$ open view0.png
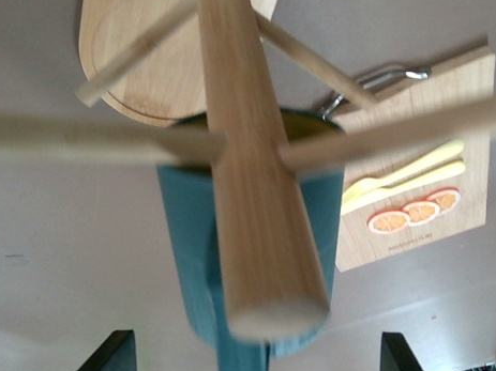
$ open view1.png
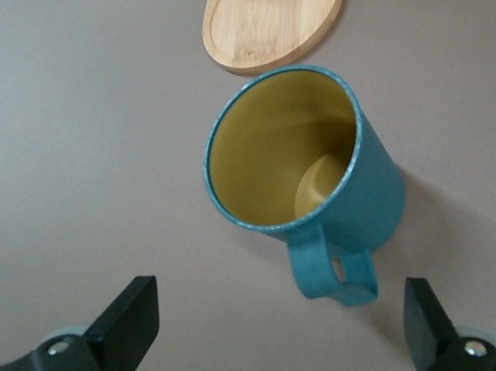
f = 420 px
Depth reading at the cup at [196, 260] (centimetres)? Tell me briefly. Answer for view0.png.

15.0 centimeters, roughly.

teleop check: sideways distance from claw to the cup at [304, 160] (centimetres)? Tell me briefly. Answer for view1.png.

Looks like 0.8 centimeters to the right.

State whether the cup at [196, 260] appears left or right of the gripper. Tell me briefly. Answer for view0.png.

That's left.

